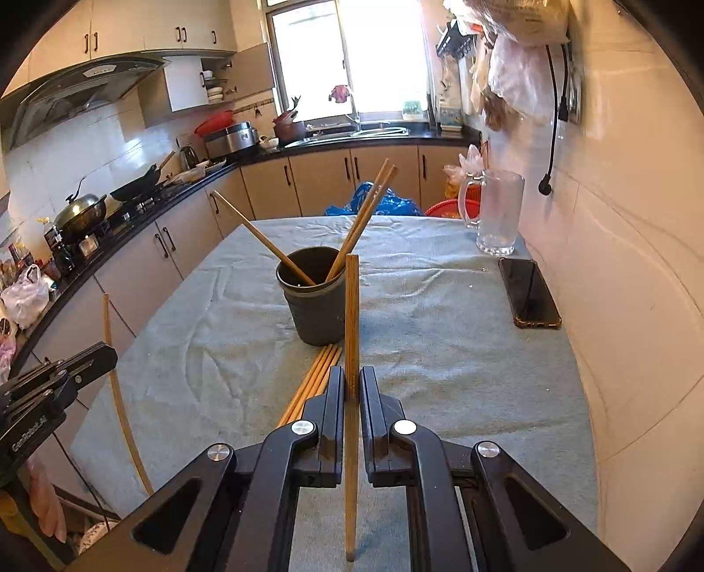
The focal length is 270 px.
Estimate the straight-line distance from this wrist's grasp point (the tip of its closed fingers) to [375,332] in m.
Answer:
0.22

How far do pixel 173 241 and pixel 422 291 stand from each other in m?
1.18

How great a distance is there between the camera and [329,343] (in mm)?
340

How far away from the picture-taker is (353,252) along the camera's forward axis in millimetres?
502

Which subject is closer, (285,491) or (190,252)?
(285,491)

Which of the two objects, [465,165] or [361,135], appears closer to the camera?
[465,165]

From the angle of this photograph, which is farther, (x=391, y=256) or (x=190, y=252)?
(x=190, y=252)

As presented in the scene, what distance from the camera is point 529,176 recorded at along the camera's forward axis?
612 mm

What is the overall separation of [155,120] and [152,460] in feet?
6.14

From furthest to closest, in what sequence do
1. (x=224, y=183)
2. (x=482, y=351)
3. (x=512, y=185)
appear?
(x=224, y=183) > (x=512, y=185) > (x=482, y=351)

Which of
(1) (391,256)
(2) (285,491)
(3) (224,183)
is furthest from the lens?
(3) (224,183)

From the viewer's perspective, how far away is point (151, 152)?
48.49 inches

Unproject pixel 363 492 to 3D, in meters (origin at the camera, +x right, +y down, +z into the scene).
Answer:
(0.015, 0.170, 0.201)

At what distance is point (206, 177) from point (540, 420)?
161.7cm

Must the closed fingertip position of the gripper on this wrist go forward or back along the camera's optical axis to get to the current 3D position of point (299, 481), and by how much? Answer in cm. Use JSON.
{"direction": "back", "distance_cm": 6.6}

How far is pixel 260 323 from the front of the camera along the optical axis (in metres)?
0.39

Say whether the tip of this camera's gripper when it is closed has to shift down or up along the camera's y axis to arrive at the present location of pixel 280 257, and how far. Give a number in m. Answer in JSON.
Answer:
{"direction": "up", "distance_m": 0.091}

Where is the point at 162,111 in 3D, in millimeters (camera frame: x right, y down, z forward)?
(-1132, -1177, 1038)

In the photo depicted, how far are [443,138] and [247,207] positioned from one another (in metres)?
1.27

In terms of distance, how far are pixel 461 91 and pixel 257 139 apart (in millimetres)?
1403

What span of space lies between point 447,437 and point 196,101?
6.771 feet

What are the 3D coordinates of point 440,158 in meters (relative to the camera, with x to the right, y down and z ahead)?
(0.494, -0.767, 1.216)

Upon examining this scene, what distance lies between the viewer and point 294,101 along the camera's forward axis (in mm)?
1440

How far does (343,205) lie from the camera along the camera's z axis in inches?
60.49

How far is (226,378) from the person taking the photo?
1.038 feet

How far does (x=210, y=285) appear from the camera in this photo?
0.48m

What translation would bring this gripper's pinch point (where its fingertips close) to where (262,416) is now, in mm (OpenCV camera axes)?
(-96, 88, 144)
